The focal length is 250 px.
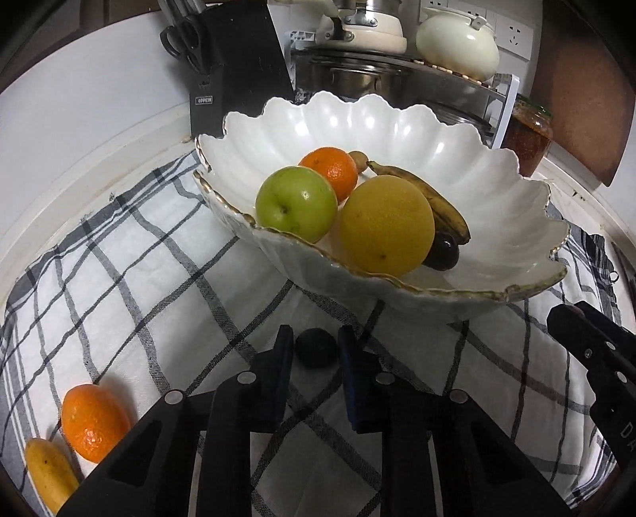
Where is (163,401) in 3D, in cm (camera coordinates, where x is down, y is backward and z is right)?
(4.3, -6.1, -5.0)

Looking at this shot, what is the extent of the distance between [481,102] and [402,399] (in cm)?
59.1

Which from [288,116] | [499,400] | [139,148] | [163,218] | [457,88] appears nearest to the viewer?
[499,400]

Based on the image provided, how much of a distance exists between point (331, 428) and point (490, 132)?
47.4cm

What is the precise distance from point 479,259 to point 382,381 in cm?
13.4

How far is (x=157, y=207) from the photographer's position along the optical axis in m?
0.20

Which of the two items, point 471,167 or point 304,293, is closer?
point 304,293

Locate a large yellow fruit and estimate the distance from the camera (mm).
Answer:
(388,227), 110 mm

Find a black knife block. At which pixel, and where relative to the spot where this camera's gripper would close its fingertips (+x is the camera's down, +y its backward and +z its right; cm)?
(239, 68), offset (-29.2, -9.0, -9.7)

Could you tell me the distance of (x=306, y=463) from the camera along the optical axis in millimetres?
87

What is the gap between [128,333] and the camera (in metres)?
0.12

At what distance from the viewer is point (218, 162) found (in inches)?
5.59

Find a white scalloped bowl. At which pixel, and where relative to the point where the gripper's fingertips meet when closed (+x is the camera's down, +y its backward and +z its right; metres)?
(497, 179), offset (-0.126, -0.052, 0.183)

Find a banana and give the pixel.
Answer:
(429,199)

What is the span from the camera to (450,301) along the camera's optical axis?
0.07 metres

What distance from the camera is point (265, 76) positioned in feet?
0.86

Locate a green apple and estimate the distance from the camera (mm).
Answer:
(296,204), 126 mm

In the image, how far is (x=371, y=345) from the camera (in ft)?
0.41

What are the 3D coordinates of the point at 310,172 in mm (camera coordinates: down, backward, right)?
(-56, -131, -3)

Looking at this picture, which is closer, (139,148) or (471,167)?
(471,167)

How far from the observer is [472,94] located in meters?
0.34

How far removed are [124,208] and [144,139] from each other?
0.14 m

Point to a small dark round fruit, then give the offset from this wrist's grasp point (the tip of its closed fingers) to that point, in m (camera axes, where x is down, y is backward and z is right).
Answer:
(317, 348), offset (0.003, 0.016, 0.001)
